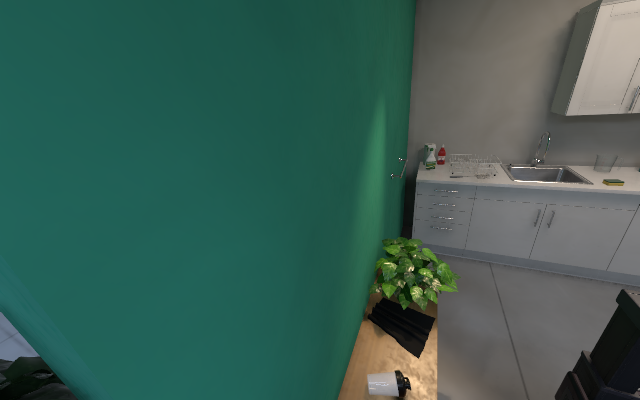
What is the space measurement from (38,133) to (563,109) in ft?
9.743

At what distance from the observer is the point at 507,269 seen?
2394mm

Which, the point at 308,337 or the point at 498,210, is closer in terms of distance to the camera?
the point at 308,337

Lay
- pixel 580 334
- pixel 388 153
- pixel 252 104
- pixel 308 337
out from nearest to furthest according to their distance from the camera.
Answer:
1. pixel 252 104
2. pixel 308 337
3. pixel 388 153
4. pixel 580 334

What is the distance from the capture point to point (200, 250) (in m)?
0.305

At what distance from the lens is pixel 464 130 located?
2562 mm

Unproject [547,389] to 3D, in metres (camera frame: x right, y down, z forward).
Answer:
(1.391, 1.159, 1.466)

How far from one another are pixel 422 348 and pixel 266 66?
4.286ft

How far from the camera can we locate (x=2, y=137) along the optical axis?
156 mm

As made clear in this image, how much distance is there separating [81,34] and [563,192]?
2.820 metres

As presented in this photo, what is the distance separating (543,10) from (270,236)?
2983 mm

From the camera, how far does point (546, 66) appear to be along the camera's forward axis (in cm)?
211.9

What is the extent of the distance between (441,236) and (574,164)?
139.6cm

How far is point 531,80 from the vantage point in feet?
7.200

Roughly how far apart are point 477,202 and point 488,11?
5.575ft

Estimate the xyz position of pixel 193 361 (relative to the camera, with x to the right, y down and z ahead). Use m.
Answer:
(-0.164, 0.209, 0.311)

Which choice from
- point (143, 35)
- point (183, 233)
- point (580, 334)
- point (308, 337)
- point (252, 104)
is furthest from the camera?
point (580, 334)

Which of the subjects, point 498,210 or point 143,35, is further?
point 498,210

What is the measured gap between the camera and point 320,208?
0.643m

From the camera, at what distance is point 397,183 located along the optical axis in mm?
2253

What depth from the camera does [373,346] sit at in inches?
45.62

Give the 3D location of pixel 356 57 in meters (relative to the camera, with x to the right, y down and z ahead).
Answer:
(0.122, -0.477, 0.803)

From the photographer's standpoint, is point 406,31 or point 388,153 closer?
point 388,153
